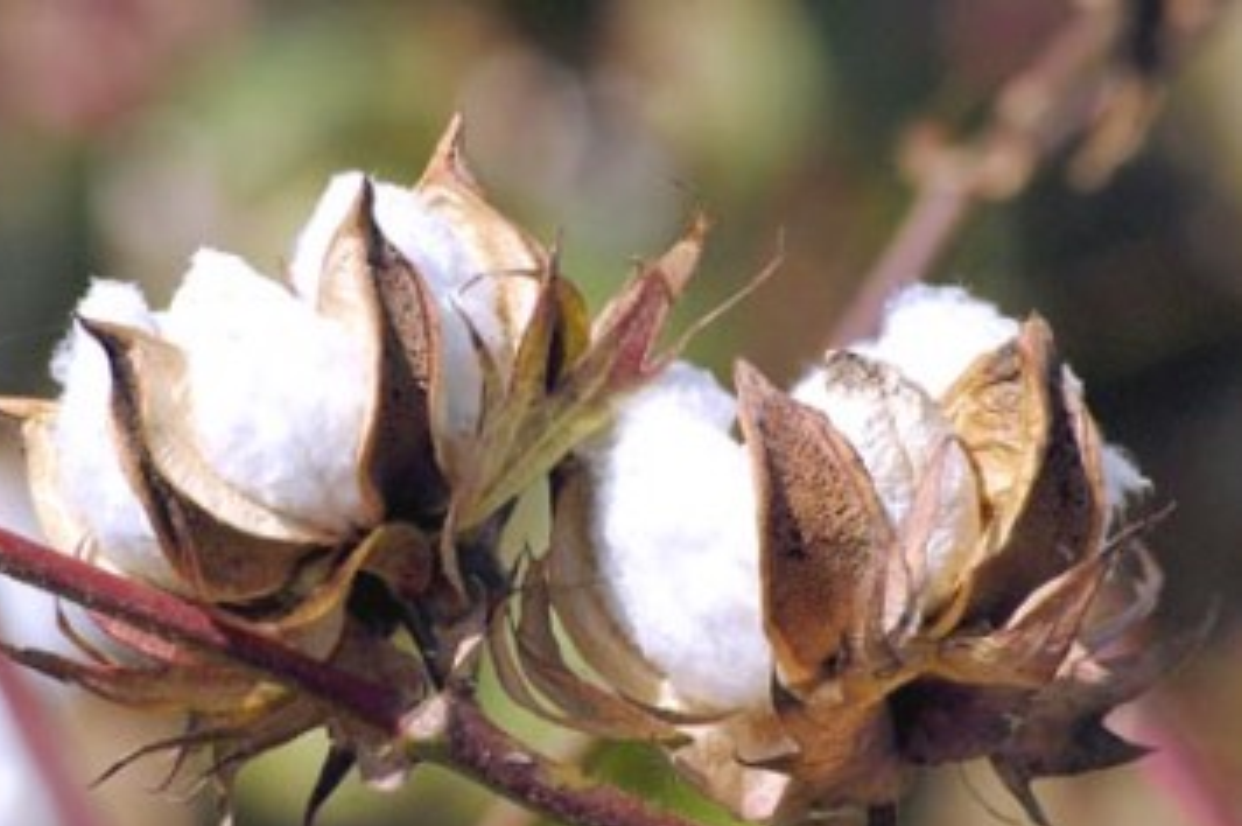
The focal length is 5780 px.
camera-to-dried sepal at pixel (397, 362) distance: 503 mm
distance from camera to the open cotton boll at pixel (683, 537): 508 mm
d(the open cotton boll at pixel (683, 537), the dried sepal at pixel (397, 362)): 30 mm
spatial distance pixel (621, 649) to pixel (162, 551): 44 mm
distance from pixel (341, 404) to pixel (827, 614): 46 mm
pixel (341, 404) depth value: 504 mm
pixel (827, 614) depth estimate: 507 mm
pixel (162, 551) distance from viewpoint: 502 mm
